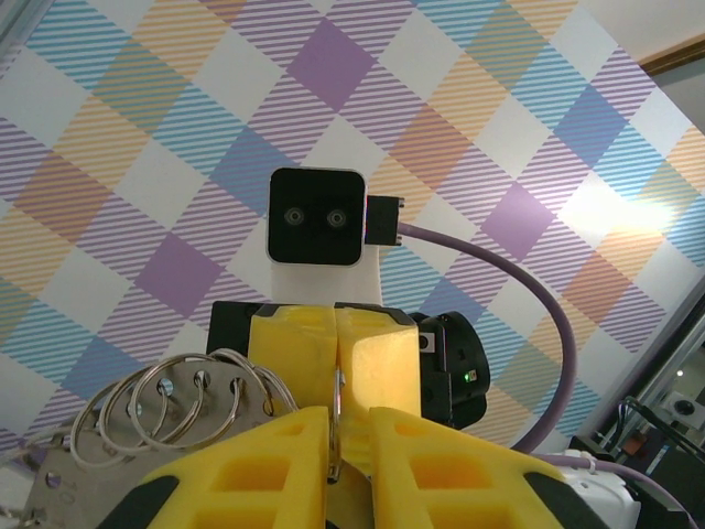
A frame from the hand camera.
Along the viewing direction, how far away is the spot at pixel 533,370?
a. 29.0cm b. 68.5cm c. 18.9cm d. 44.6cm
b
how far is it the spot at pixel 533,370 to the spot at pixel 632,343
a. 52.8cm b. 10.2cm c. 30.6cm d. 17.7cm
d
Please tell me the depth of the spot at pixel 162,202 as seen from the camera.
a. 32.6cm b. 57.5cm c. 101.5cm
b
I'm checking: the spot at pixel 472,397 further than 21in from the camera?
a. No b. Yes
a
